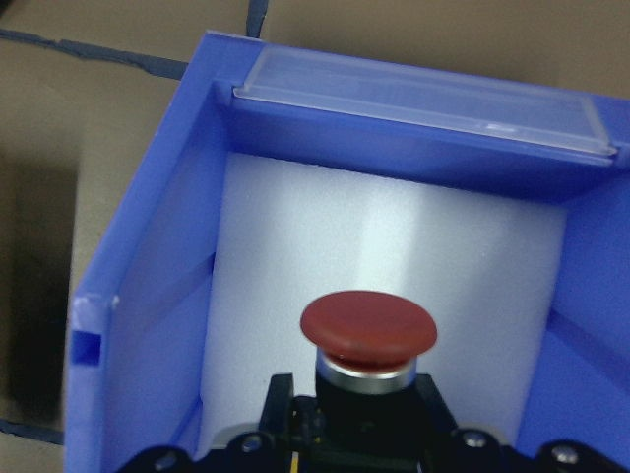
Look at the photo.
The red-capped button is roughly 4.0 cm across.
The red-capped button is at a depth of 13.3 cm.
